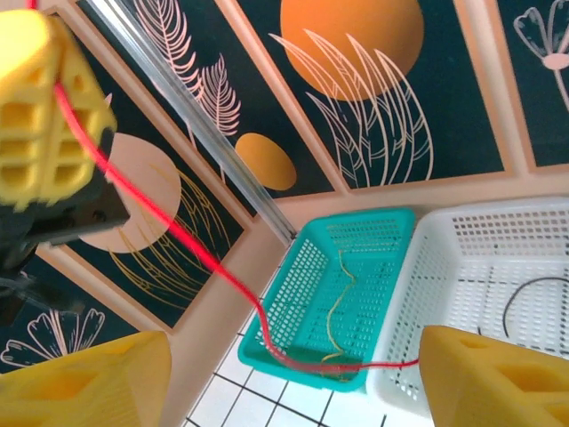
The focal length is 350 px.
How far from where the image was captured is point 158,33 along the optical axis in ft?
2.377

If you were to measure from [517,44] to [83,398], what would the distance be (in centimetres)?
56.4

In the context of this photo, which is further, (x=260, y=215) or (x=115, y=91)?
(x=260, y=215)

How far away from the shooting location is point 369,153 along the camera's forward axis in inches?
27.20

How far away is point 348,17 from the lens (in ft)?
1.696

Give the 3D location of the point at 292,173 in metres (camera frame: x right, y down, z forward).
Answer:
(0.019, -0.105, 0.855)

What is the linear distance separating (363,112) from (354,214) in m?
0.209

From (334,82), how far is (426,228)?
0.978ft

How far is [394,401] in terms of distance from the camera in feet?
1.437

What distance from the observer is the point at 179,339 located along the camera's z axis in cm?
80.2

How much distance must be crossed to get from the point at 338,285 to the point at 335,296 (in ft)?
0.097

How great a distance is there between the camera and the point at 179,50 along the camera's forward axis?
73.3 cm

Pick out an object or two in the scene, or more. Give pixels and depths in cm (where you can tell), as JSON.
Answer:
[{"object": "tan cable", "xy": [330, 317]}, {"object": "green basket", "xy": [284, 294], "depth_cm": 71.7}, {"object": "black cable", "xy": [515, 294]}]

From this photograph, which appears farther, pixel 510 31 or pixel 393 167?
pixel 393 167

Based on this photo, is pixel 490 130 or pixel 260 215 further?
pixel 260 215

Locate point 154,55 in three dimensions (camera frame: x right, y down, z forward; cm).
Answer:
(-28.4, -35.3, 76.3)

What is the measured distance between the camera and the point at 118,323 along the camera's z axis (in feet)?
2.347

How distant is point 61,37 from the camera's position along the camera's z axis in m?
0.109
